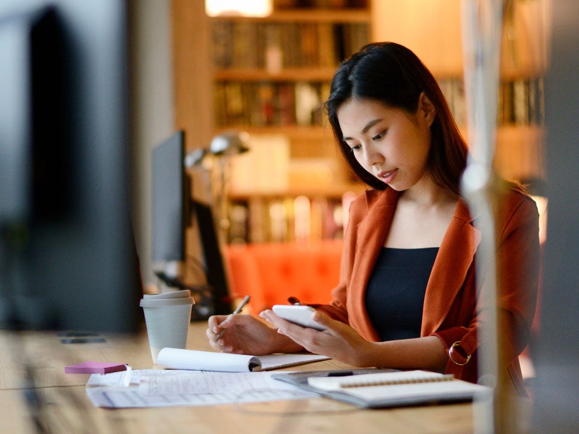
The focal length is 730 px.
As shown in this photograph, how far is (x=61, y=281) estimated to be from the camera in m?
0.57

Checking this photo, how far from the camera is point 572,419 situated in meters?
0.58

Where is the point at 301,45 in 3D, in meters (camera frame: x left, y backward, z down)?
(-0.07, -4.15, -0.98)

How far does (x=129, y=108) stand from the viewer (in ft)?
1.59

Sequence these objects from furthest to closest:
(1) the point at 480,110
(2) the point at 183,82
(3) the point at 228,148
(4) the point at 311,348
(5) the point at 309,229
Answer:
(5) the point at 309,229, (2) the point at 183,82, (3) the point at 228,148, (4) the point at 311,348, (1) the point at 480,110

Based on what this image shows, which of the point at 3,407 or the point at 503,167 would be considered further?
the point at 3,407

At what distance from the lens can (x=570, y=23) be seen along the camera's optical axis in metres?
0.51

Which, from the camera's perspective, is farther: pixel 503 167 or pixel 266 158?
pixel 266 158

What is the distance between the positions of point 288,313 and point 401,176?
0.64 metres

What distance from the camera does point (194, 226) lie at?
321cm

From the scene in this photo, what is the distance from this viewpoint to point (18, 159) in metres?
0.56

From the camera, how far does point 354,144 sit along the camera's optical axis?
165cm

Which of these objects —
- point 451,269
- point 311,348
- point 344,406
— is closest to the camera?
point 344,406

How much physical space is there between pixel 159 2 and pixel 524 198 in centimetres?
248

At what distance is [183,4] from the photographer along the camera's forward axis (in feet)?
11.5

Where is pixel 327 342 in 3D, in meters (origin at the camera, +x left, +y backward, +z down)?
(-0.06, -1.12, 0.19)

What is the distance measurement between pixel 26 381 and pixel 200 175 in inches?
93.4

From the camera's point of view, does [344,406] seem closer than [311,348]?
Yes

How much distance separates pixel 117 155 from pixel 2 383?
770 mm

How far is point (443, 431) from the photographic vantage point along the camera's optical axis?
753 millimetres

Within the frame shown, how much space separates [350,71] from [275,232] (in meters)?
2.58

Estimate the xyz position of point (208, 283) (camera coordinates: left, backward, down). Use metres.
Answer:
(0.27, -2.38, 0.22)

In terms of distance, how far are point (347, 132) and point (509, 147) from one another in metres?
1.09
